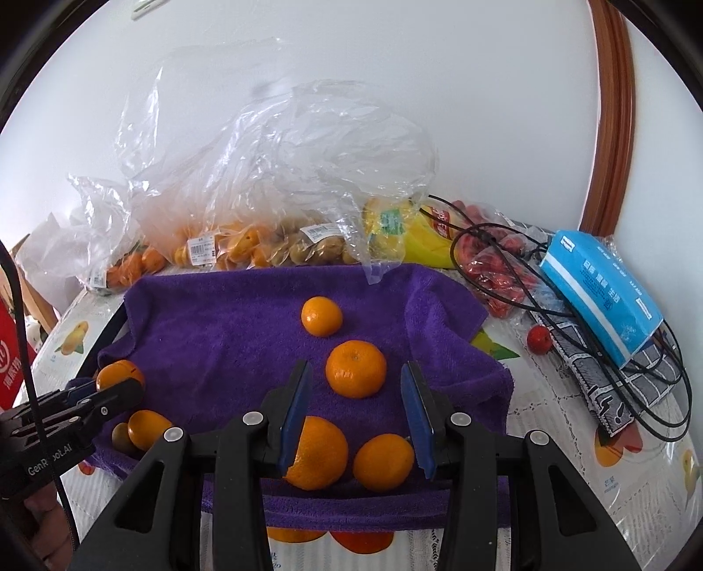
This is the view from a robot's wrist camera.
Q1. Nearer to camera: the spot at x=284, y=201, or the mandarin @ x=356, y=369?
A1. mandarin @ x=356, y=369

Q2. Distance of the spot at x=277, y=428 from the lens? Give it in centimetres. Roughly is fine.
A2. 7

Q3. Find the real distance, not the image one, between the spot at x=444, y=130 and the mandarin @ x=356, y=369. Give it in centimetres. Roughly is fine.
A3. 35

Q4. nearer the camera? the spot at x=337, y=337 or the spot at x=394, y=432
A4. spot at x=394, y=432

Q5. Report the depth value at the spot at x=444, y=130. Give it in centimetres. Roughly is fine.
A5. 32

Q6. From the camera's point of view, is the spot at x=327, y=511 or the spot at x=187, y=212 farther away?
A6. spot at x=187, y=212

